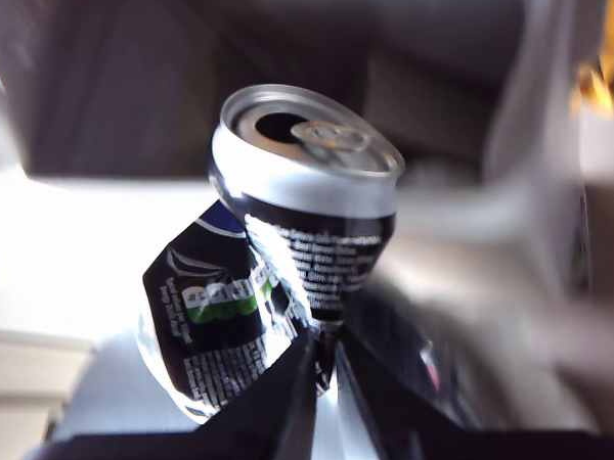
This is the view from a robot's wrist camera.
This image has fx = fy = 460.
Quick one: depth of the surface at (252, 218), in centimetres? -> About 13.6 cm from the camera.
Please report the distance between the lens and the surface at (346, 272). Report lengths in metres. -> Approximately 0.132 m.
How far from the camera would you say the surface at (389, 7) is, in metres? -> The surface at (389, 7) sits about 0.244 m away.
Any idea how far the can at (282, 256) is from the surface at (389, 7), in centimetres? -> Roughly 17.2 cm in a straight line.
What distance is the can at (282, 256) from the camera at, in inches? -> The camera is 5.3 in from the can at (282, 256).
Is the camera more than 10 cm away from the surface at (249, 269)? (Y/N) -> Y.
